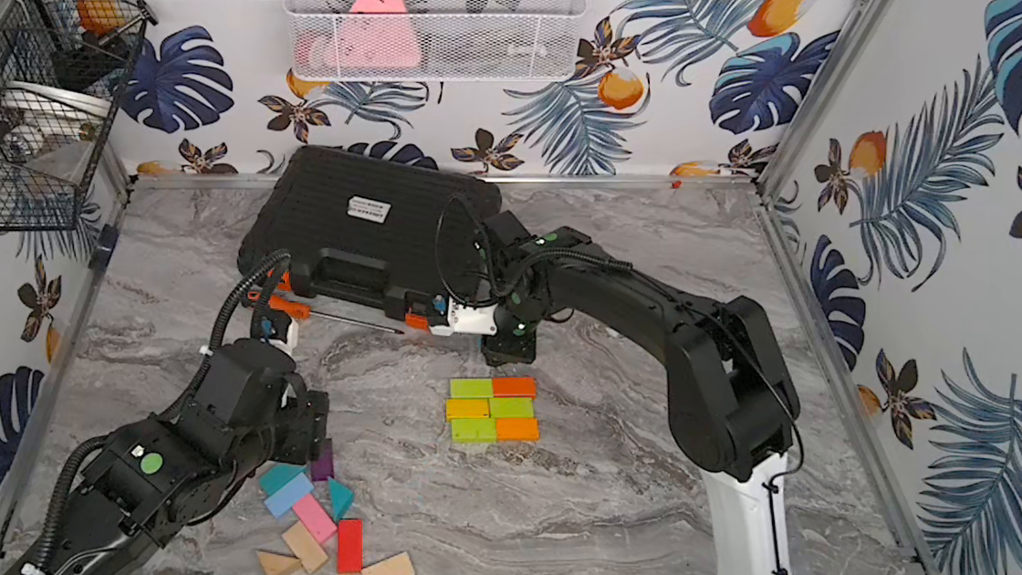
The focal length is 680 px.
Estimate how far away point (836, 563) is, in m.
0.831
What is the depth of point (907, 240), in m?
0.926
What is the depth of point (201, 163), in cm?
127.1
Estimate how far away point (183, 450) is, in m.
0.516
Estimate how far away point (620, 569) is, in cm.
83.0
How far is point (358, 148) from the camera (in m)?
1.243
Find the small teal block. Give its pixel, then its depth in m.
(341, 500), 0.861 m
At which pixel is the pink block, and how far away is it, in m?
(315, 517), 0.857 m
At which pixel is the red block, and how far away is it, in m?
(350, 531), 0.861 m
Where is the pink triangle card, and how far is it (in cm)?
(378, 25), 94.0 cm
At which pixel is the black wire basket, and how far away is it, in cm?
(15, 129), 84.6 cm
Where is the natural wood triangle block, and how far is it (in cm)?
(276, 565), 81.1 cm
